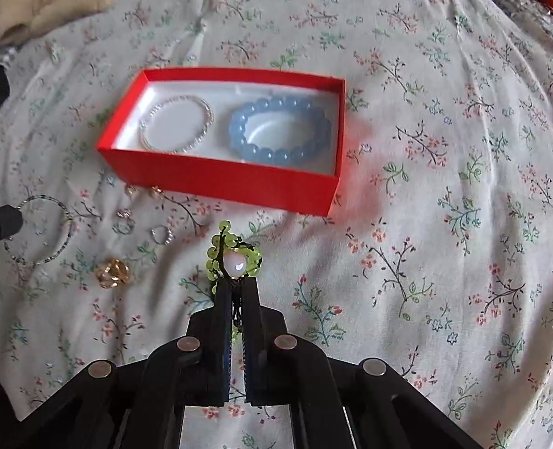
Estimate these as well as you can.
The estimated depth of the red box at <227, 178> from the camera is 0.193 m.
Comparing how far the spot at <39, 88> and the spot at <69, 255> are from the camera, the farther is the spot at <39, 88>.
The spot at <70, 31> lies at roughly 0.334 m from the camera.
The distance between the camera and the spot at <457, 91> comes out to 0.246 m.
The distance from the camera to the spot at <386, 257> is 0.201 m.
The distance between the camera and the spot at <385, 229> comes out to 0.205 m.
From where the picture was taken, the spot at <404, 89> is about 0.252 m away.
